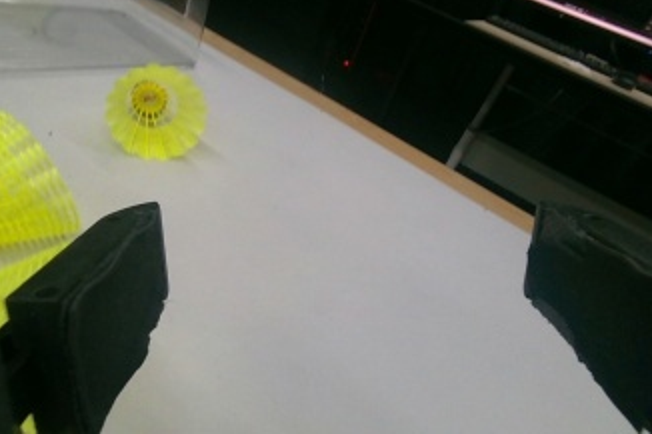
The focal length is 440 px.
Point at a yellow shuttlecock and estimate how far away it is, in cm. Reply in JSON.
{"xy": [157, 113], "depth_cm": 30.1}
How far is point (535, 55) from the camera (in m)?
1.039
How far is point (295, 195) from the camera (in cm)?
32.7
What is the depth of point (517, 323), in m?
0.289
